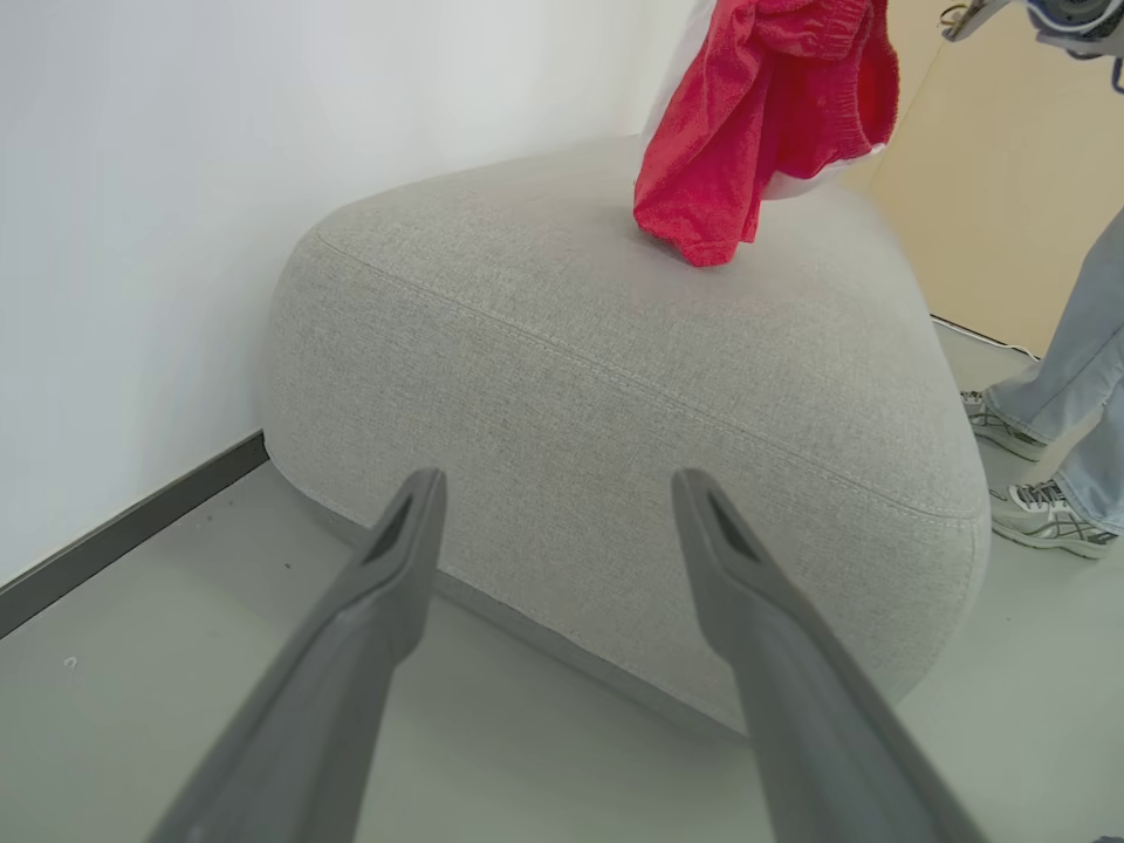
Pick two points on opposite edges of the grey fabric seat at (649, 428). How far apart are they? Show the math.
Actual span ≈ 50.2 cm
Edges: (268, 340), (985, 506)
Span in the image = √((985 - 268)² + (506 - 340)²) = 736 px
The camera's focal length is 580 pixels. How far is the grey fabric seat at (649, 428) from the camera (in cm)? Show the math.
Distance from the camera = focal length × actual span / span in the image = 580 × 50.2 / 736 = 39.6 cm
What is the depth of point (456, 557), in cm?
44.0
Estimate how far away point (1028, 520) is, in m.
0.882
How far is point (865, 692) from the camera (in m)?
0.064
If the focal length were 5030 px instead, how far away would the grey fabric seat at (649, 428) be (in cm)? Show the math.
Distance from the camera = focal length × actual span / span in the image = 5030 × 50.2 / 736 = 343.1 cm
